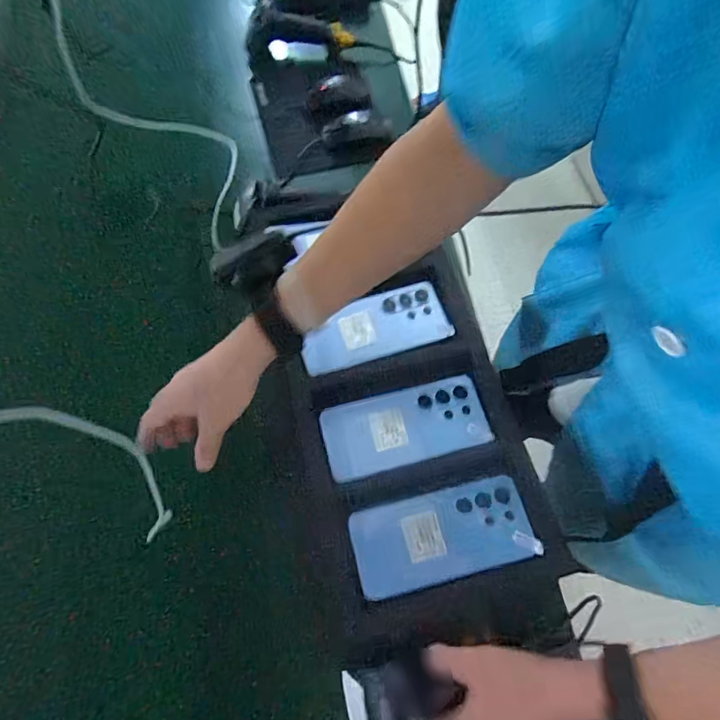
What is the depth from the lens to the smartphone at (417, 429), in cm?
49.6
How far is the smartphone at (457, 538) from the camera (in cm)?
45.0
